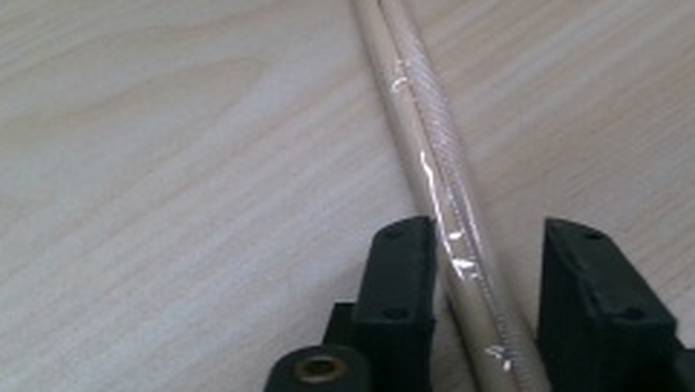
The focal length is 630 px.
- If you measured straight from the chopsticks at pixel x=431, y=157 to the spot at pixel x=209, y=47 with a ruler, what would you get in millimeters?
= 58
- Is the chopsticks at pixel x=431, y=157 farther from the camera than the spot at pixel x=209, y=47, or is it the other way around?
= spot at pixel x=209, y=47
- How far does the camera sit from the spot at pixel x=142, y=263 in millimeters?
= 124
